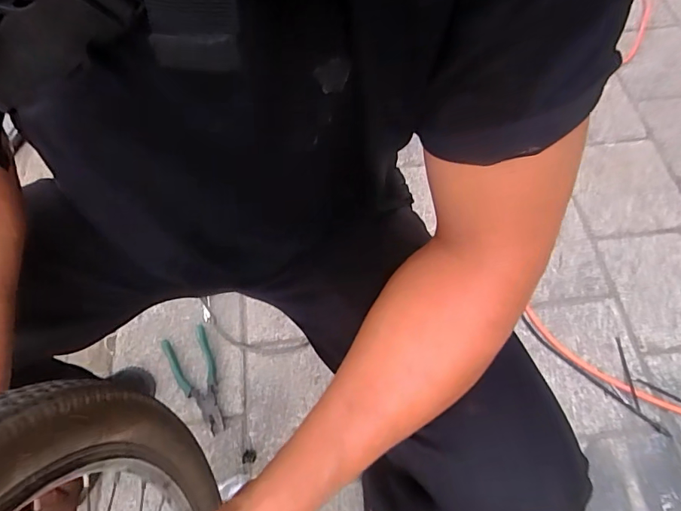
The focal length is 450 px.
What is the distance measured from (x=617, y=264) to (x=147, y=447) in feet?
3.054

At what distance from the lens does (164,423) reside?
383 mm

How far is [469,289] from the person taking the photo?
290 millimetres

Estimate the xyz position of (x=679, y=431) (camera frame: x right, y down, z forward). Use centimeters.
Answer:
(58.7, 30.5, 77.2)

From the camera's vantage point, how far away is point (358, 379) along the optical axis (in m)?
0.311

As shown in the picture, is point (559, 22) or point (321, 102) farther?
point (321, 102)

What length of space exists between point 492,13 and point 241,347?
2.546 ft

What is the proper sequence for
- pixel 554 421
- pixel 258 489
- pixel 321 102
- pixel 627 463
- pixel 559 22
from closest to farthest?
pixel 559 22 < pixel 321 102 < pixel 258 489 < pixel 554 421 < pixel 627 463

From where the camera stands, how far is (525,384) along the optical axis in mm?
345

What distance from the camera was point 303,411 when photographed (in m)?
0.803

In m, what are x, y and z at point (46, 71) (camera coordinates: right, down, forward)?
(-0.143, -0.090, 0.217)

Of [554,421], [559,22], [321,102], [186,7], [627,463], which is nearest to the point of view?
[186,7]

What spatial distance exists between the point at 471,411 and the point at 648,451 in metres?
0.669

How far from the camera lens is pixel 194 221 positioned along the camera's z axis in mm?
324

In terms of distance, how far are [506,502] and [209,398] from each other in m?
0.625

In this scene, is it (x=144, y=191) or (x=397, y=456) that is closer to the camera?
(x=144, y=191)

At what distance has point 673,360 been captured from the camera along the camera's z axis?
826 millimetres

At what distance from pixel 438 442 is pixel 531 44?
26.2cm

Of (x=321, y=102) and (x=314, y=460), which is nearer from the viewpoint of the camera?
(x=321, y=102)

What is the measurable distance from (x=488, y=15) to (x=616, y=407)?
0.830m

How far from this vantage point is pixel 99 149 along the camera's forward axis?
277 millimetres

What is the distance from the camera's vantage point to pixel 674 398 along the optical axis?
2.605ft

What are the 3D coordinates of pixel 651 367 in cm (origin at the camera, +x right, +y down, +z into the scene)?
(57.7, 20.7, 82.5)
